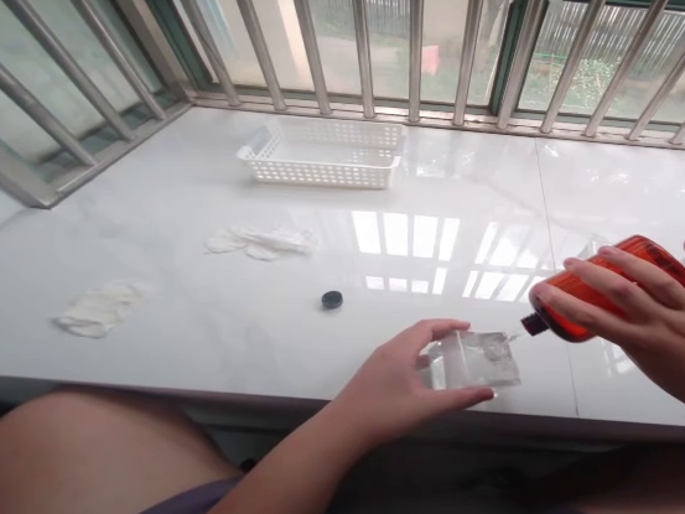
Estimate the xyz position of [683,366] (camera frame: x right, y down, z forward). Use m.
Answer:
(0.240, 0.108, 0.244)

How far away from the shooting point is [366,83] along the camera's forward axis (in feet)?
2.331

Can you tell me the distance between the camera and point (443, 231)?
1.291m

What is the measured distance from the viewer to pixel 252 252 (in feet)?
2.056

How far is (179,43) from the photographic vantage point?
821 millimetres

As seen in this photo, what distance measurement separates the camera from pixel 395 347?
400 millimetres

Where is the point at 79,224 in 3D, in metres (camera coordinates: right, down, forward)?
(-0.377, -0.078, 0.713)

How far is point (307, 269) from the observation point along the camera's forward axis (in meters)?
0.604

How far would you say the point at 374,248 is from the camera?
1.473 m

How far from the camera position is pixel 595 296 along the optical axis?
0.880 feet

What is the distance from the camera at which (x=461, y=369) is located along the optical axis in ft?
1.265
